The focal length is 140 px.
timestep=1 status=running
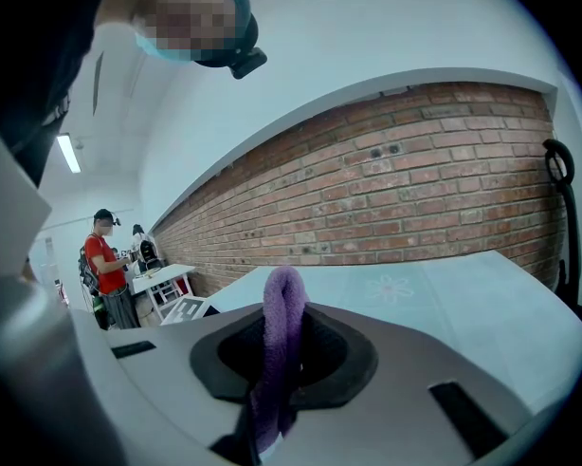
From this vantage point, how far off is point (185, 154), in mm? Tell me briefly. Depth: 865 millimetres.
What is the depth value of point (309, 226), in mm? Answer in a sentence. Point (309, 226) sits about 656 millimetres away.
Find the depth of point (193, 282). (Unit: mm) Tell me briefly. Close to 1641 millimetres.
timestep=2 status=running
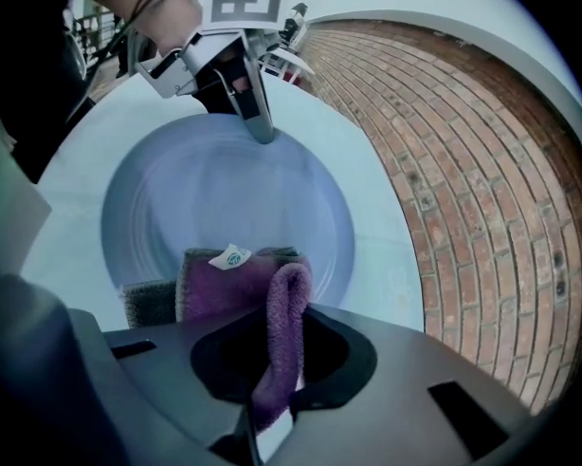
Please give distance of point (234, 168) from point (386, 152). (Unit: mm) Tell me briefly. About 598 millimetres.
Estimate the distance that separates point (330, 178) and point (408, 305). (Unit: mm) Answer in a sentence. I'd say 348 millimetres.
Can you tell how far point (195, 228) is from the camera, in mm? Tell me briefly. 113 millimetres from the camera.
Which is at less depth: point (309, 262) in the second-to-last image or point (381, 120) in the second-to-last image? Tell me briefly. Looks like point (381, 120) in the second-to-last image.
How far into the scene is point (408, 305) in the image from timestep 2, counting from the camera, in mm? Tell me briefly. Roughly 267 millimetres.
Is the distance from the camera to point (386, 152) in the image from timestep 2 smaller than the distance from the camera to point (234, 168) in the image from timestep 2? No
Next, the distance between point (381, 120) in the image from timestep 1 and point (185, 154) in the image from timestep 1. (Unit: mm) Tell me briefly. Best guess: 1254 millimetres.
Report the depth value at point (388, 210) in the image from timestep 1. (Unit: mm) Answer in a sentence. I'd estimate 477 millimetres.
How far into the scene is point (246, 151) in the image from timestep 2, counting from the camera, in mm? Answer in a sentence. Its depth is about 157 millimetres.
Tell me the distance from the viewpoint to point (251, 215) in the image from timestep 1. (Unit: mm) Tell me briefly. 825 millimetres, roughly.
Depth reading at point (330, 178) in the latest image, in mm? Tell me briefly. Depth: 184 millimetres.
